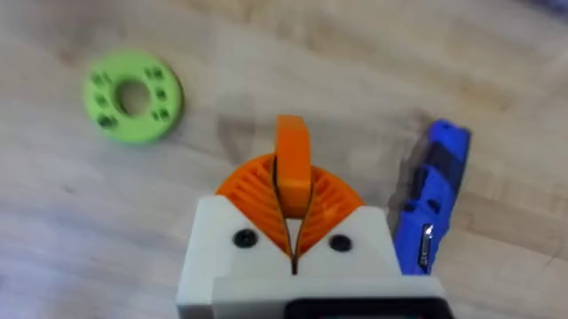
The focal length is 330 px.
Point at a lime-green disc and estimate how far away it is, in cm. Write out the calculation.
Pixel: (129, 66)
Endpoints: (84, 93), (181, 100)
Size in the image = √((181 − 84)² + (100 − 93)²) = 97 px
Actual size ≈ 9.0 cm
Distance = focal length × actual size ÷ size in the image = 330 × 9.0 ÷ 97 = 30.6 cm
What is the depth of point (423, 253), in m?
0.335
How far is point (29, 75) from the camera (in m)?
0.322
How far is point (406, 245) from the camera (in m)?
0.340
